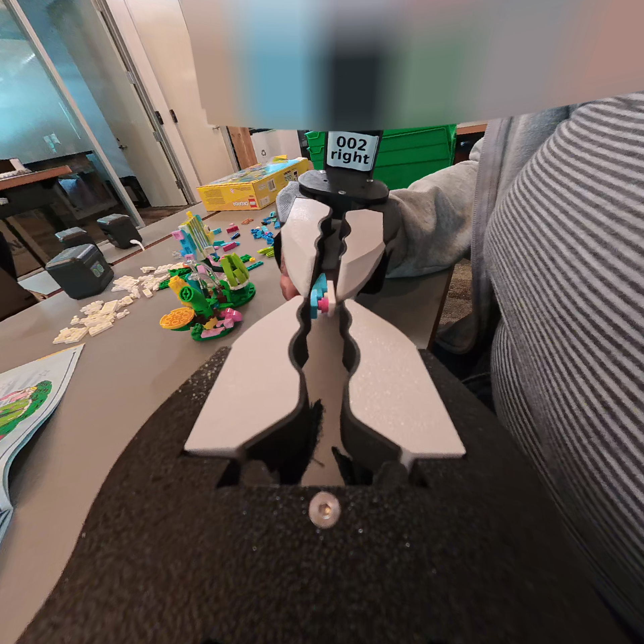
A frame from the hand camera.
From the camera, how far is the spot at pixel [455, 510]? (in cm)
5.0 cm
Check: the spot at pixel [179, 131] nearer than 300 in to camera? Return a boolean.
true
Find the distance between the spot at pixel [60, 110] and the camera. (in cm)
290.9 cm
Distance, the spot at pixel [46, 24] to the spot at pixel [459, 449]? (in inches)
215.3 in
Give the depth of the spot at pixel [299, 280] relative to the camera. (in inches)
5.7 in
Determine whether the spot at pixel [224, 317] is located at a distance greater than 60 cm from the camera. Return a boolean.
false
